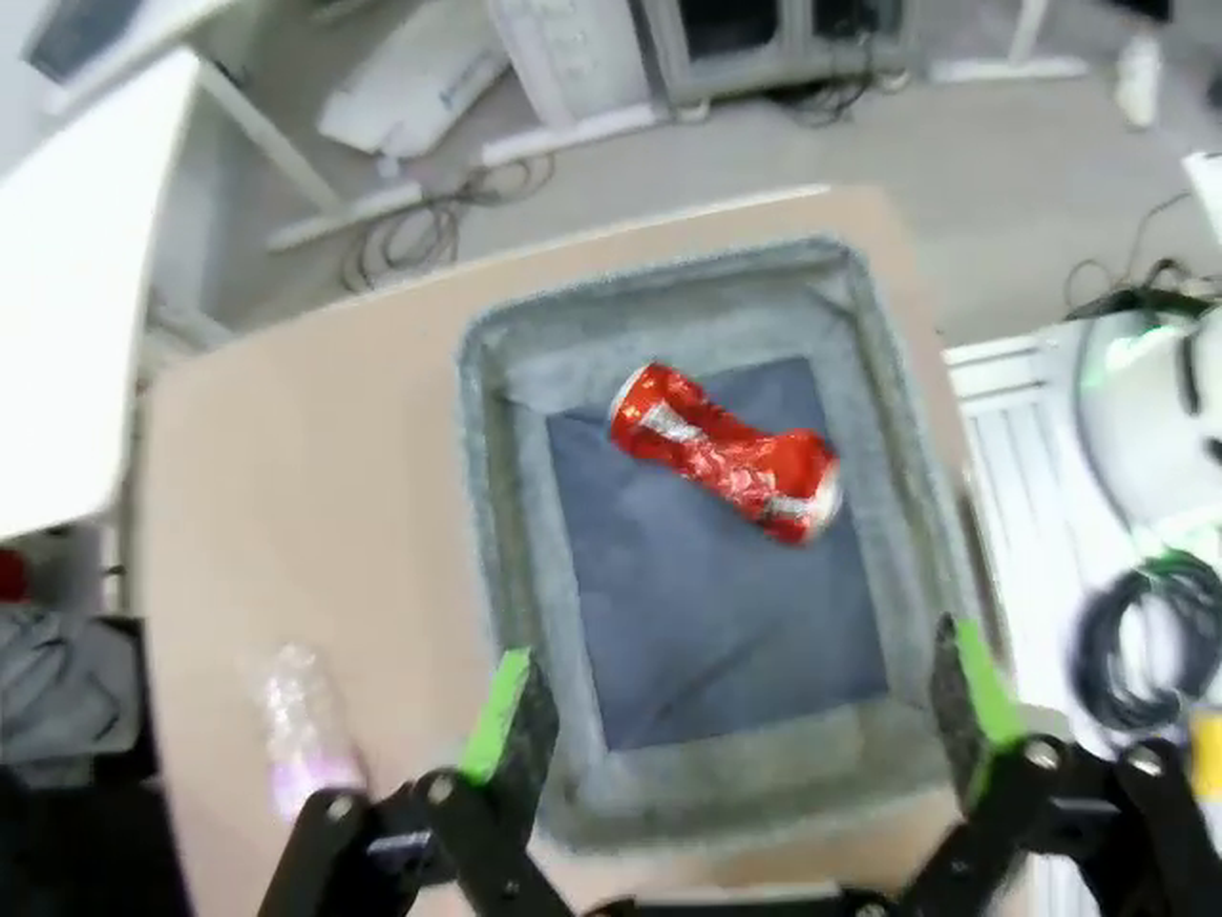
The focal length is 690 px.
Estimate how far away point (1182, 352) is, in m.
0.336
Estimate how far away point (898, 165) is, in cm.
132.1
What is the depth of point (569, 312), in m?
0.369
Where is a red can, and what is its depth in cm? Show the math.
Pixel: (726, 457)
Opposite edges: (623, 387), (837, 510)
Size in pixels = √((837 - 623)² + (510 - 387)²) = 247 px
Physical size ≈ 12.8 cm
Distance from the camera = focal length · physical size / size in pixels = 690 · 12.8 / 247 = 35.8 cm
